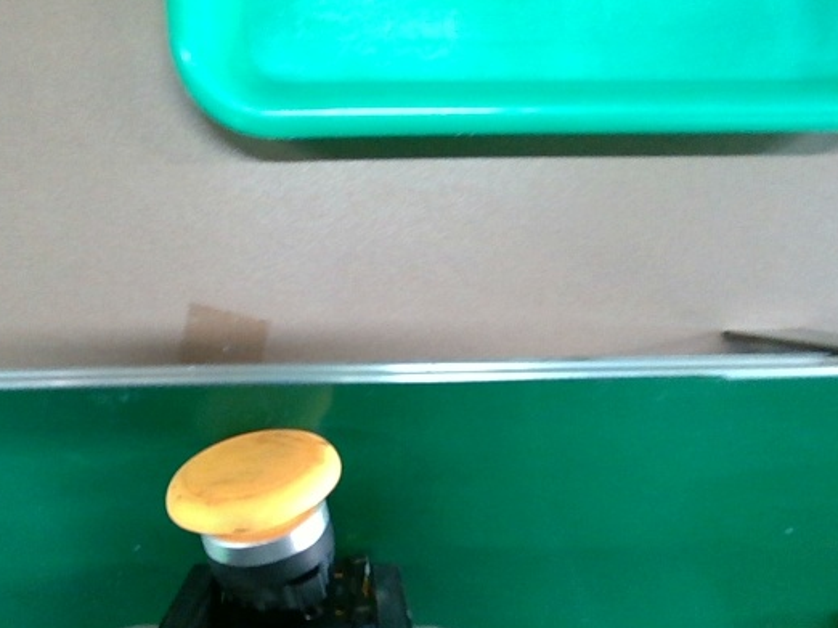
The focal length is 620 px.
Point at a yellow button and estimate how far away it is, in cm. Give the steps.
Position in the image: (251, 485)
Endpoints: (166, 501), (338, 473)
Apparent size = √((338 − 166)² + (501 − 473)²) = 174 px
Actual size ≈ 3.8 cm
Depth = focal length × actual size / apparent size = 620 × 3.8 / 174 = 13.5 cm
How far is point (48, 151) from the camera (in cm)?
20.7
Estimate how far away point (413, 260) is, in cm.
22.2
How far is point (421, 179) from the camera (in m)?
0.216
